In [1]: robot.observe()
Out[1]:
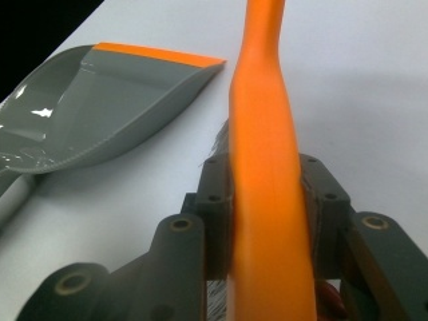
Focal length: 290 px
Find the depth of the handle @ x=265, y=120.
8.3 cm.
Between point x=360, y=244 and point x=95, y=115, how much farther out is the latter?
19.3 cm.
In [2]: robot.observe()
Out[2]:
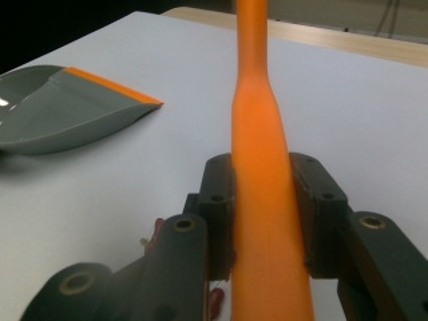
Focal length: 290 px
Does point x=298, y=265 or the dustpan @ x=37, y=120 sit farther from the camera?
The dustpan @ x=37, y=120.
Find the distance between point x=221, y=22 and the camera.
49.2 cm.
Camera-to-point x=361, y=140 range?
22.8 cm.
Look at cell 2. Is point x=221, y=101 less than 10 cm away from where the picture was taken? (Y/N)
N.
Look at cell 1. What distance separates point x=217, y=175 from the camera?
8.9 cm.
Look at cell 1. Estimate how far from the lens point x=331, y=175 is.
8.4 cm.
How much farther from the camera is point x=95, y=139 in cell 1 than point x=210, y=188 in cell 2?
15.3 cm.
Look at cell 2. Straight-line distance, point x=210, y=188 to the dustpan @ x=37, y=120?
30.2 cm.
